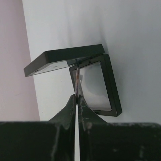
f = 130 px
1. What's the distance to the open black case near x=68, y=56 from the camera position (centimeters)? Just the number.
11.4
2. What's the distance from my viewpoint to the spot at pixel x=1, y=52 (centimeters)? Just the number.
33.4
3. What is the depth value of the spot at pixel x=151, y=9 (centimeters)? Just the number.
10.3
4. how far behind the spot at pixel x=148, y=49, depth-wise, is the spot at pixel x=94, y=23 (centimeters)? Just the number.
4.0
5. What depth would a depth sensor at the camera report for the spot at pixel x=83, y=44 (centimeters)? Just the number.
17.1
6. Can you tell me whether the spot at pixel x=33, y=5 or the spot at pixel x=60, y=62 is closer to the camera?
spot at pixel x=60, y=62
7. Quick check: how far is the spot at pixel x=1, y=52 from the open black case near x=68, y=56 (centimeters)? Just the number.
29.7
